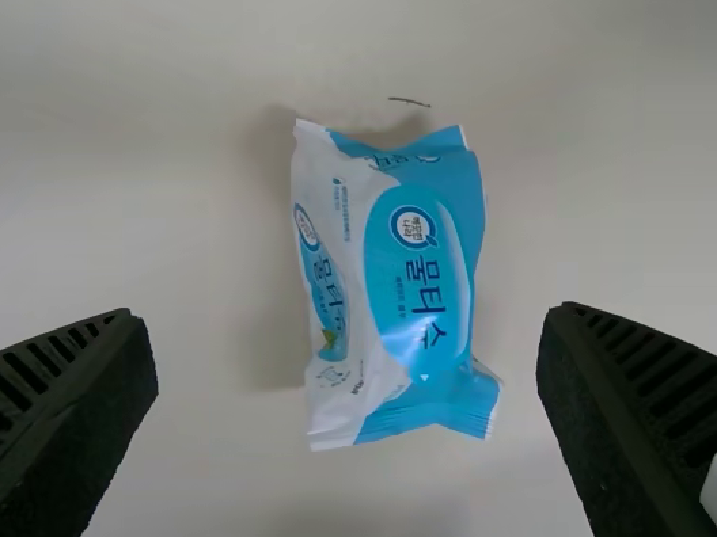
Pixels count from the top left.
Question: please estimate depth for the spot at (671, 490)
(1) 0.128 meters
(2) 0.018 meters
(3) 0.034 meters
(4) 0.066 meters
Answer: (4)

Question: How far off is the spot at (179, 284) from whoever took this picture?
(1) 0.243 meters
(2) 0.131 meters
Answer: (1)

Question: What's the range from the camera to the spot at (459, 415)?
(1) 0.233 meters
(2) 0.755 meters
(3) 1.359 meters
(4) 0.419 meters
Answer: (1)

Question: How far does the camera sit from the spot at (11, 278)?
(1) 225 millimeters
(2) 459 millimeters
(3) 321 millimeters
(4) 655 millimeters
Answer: (1)

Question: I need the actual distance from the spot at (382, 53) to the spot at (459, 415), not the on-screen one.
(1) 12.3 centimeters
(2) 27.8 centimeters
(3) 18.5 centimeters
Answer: (3)

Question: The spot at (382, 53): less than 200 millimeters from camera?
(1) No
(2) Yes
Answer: (1)

